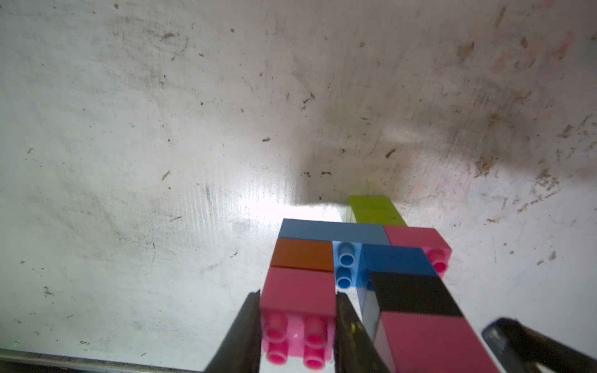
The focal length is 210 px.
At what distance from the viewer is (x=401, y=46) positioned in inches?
5.04

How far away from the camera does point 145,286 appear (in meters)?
0.21

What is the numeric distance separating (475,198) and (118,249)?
1.031 feet

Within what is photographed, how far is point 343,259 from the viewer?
0.12 meters

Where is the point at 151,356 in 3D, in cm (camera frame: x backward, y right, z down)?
(-25.8, -18.2, 19.9)

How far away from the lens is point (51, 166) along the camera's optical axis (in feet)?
0.54

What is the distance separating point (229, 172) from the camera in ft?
0.53

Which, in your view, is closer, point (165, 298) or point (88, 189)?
point (88, 189)

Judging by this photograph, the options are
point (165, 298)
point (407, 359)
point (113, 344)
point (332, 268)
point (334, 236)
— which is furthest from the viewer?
point (113, 344)

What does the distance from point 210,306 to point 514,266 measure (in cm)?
29.7

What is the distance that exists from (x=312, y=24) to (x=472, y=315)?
0.29 metres

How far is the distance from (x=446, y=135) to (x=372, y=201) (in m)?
0.07

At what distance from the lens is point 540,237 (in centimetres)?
17.7

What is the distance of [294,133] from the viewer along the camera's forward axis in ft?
0.49

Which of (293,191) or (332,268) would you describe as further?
(293,191)

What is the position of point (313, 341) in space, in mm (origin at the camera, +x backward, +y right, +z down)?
(-81, 6, 57)

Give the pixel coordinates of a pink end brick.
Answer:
(298,295)

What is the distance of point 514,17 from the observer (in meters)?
0.12
